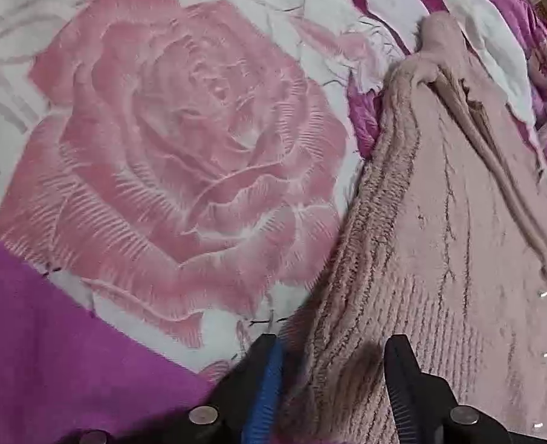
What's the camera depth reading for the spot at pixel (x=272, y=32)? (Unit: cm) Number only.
15.2
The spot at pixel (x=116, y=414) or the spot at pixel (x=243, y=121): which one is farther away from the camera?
spot at pixel (x=243, y=121)
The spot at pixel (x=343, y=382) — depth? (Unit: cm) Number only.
10.8
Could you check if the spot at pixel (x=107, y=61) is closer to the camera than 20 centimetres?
yes
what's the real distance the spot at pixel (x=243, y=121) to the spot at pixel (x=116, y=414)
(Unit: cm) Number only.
9.6
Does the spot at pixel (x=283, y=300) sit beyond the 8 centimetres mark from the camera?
yes
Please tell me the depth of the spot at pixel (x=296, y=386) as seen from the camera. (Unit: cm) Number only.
10.5
